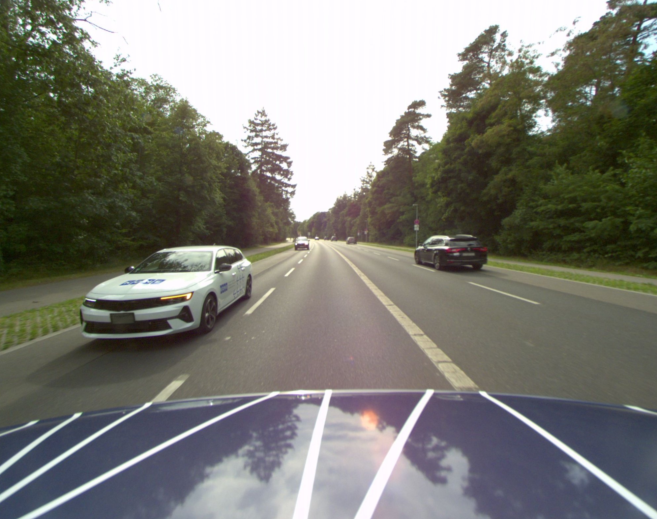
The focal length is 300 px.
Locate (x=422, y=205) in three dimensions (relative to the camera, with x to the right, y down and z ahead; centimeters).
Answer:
(1364, -792, 4311)

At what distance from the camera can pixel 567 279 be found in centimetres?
1050

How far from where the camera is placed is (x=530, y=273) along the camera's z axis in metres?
12.0

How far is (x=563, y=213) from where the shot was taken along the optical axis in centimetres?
1774

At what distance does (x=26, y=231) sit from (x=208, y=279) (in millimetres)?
12179

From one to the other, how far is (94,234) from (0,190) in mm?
8910

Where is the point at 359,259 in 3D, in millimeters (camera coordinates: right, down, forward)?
(2072, -31, 20143)

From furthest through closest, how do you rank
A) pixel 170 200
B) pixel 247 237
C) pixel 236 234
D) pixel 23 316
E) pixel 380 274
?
pixel 247 237
pixel 236 234
pixel 170 200
pixel 380 274
pixel 23 316

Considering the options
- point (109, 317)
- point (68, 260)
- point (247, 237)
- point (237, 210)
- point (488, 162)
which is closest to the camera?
point (109, 317)

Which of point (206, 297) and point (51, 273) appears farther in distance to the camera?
point (51, 273)

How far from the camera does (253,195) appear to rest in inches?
1406

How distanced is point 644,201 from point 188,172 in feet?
86.9

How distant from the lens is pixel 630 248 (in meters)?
13.7

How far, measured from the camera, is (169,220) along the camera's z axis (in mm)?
20320

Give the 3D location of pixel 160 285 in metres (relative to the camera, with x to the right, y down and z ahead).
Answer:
(-2.83, 0.43, 5.07)

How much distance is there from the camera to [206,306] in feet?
16.9

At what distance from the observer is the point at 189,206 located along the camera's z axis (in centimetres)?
2098

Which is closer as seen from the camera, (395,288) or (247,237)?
(395,288)

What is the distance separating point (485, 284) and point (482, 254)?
3.40ft

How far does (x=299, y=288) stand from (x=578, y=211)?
706 inches

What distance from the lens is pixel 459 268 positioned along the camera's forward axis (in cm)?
1044

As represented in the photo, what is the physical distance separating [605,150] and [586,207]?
3.31 metres
